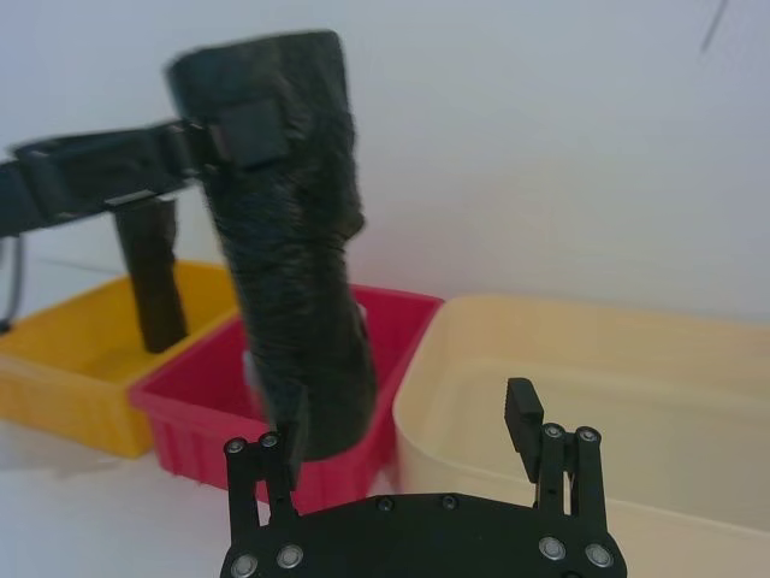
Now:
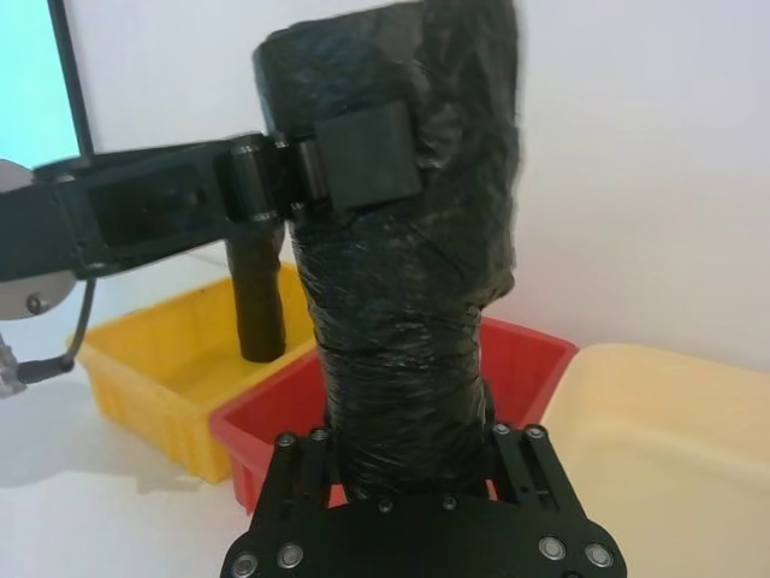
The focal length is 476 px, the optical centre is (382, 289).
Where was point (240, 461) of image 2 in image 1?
[161, 420]
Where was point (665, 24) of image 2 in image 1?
[481, 40]
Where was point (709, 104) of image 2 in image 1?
[518, 101]
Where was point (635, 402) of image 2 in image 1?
[493, 341]
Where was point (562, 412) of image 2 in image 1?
[434, 356]
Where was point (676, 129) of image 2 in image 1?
[499, 120]
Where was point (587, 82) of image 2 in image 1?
[430, 84]
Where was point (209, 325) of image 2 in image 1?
[108, 324]
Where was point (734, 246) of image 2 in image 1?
[549, 209]
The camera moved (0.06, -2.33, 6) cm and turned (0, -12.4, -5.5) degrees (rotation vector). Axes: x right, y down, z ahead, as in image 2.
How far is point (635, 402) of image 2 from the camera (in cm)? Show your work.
In image 1: (493, 341)
Lens distortion: small
Corrected for the turn = (493, 341) rotated by (0, 12.4, 5.5) degrees = (603, 361)
Shift in y = 361 − 402 = -41 px
Pixels from centre = 361 − 289 = 72 px
Depth = (focal length × move down − pixels from centre × move ahead) ÷ shift = (476 × (-2.33) − 72 × 6) ÷ (-41) = (-1109.08 − 432) ÷ (-41) = -1541.08 ÷ (-41) = 37.6 cm
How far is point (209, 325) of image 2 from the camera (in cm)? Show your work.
In image 1: (108, 324)
Lens distortion: small
Corrected for the turn = (108, 324) rotated by (0, 12.4, 5.5) degrees = (230, 301)
Shift in y = 301 − 325 = -24 px
Pixels from centre = 301 − 289 = 12 px
Depth = (focal length × move down − pixels from centre × move ahead) ÷ shift = (476 × (-2.33) − 12 × 6) ÷ (-24) = (-1109.08 − 72) ÷ (-24) = -1181.08 ÷ (-24) = 49.2 cm
